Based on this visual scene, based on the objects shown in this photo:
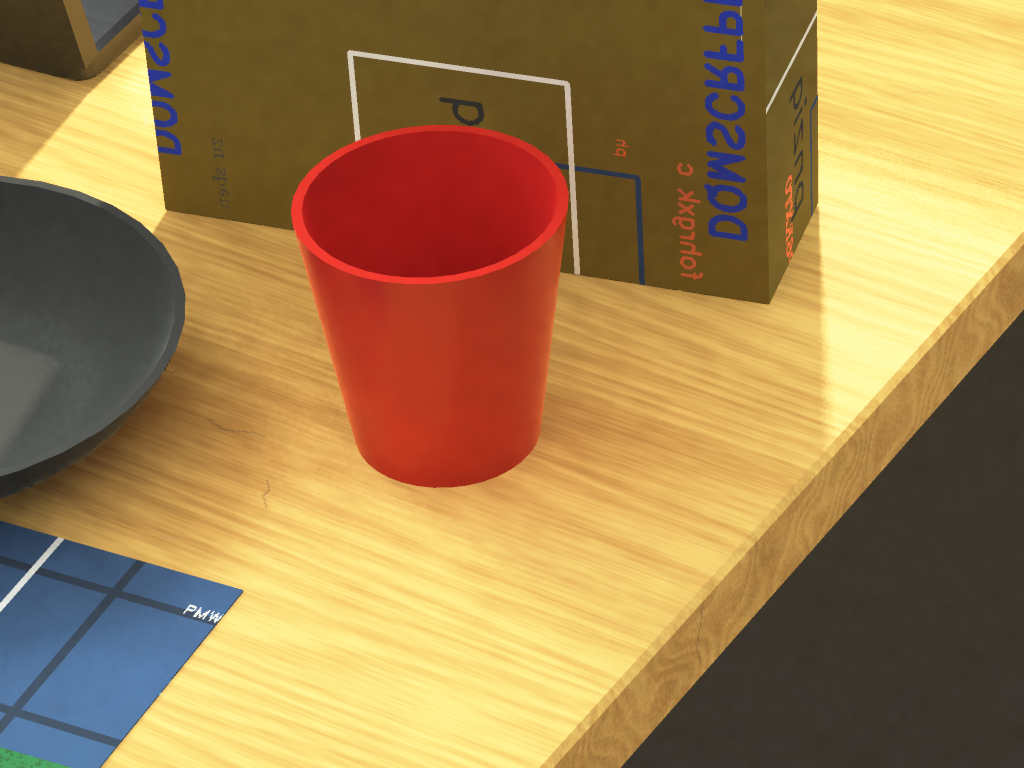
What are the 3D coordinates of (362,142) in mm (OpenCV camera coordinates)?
(-42, -68, 1144)

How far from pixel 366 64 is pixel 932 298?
7.16 inches

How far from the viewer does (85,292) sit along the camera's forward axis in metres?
1.205

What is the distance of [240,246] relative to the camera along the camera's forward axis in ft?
4.083

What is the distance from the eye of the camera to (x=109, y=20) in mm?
1330

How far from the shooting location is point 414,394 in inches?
44.06

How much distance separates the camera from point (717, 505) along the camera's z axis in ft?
3.715

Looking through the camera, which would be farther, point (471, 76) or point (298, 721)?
point (471, 76)

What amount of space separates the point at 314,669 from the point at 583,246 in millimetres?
190

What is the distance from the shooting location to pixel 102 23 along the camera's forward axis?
4.360 ft

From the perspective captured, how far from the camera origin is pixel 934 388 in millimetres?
1200

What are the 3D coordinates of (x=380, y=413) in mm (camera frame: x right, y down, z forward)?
(-37, 8, 1131)

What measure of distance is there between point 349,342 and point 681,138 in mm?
128

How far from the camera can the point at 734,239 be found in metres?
1.195

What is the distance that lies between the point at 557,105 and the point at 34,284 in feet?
0.547

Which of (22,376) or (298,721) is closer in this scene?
(298,721)

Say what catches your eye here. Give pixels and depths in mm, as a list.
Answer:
- cup (442, 339): 1103 mm
